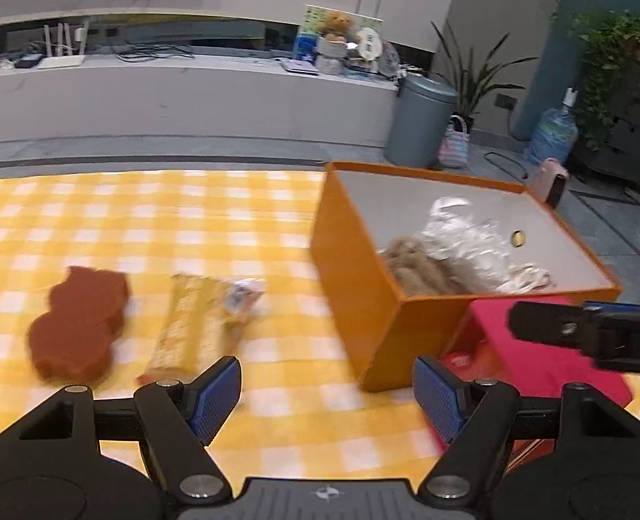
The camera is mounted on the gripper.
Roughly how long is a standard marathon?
A marathon is about 42 kilometres, or 26 miles, long.
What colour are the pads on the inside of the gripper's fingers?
The pads are blue.
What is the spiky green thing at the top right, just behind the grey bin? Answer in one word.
Plant
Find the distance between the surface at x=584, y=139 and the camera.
Approximately 2.274m.
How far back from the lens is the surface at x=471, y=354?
Somewhere near 0.317m.
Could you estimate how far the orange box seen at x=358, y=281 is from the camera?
Around 0.356m.
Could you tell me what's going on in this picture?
A black robotic gripper is in front of a table with a yellow and white checked cloth, which holds a brown wavy-edged object, a yellowish packet, an open orange box and a pinkish-red box, with a bin and plants in the background.
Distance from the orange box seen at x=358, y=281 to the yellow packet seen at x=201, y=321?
It's about 0.134m.
